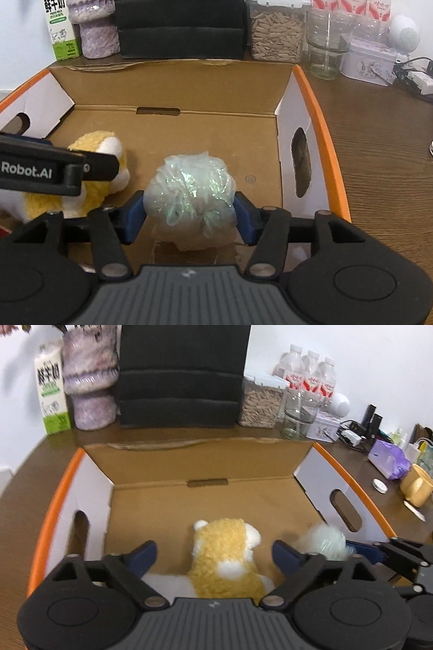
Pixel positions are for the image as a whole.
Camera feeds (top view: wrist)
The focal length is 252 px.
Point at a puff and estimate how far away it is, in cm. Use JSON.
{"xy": [191, 197], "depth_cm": 12.8}
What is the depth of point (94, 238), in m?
0.071
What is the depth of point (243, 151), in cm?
25.7
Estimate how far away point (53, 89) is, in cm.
31.2
